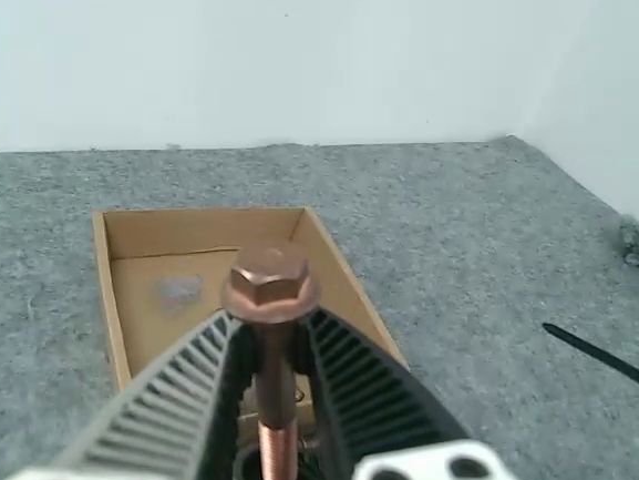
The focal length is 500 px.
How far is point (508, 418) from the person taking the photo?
1.008 feet

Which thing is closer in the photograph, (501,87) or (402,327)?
(402,327)

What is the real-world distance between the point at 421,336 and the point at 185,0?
0.309 m

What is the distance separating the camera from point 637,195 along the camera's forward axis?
58.7 cm

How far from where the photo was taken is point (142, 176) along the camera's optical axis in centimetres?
41.7

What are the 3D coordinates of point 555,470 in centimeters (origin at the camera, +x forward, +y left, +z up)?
(28.7, -13.5, -13.2)

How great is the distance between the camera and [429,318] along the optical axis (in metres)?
0.366

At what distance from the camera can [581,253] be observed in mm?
504

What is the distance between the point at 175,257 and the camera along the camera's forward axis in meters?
0.345

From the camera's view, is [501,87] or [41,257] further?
[501,87]

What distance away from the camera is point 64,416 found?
243 mm

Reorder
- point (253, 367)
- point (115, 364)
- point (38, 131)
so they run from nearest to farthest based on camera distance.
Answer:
point (253, 367), point (115, 364), point (38, 131)

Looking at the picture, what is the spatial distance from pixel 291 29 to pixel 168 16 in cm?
10.9

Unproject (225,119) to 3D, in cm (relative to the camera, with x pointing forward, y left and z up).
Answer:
(47.2, 8.9, 11.3)

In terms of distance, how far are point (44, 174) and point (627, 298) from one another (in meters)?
0.508

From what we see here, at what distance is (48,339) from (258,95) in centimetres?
29.1

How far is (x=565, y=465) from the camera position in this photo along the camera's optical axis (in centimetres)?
29.2

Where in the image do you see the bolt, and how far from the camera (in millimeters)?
(267,284), 94 millimeters
